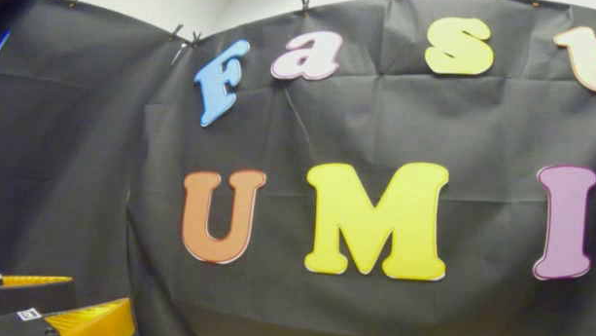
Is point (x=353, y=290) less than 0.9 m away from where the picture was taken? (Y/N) Y
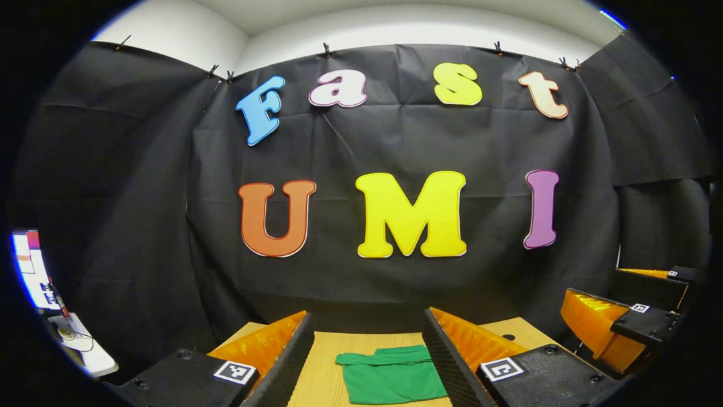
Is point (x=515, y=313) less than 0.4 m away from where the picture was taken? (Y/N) N
